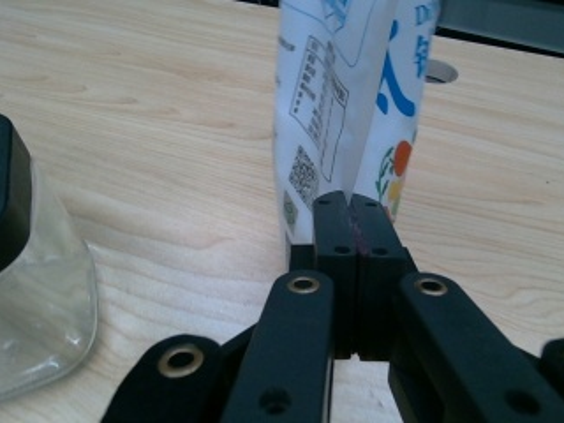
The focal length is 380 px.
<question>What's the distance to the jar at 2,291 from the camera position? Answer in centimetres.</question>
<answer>About 18.9 centimetres</answer>
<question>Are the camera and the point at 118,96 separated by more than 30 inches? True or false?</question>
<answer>False</answer>
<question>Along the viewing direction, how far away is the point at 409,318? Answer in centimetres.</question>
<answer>About 6.6 centimetres</answer>
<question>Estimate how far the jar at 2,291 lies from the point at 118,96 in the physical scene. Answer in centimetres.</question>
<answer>About 17.9 centimetres</answer>
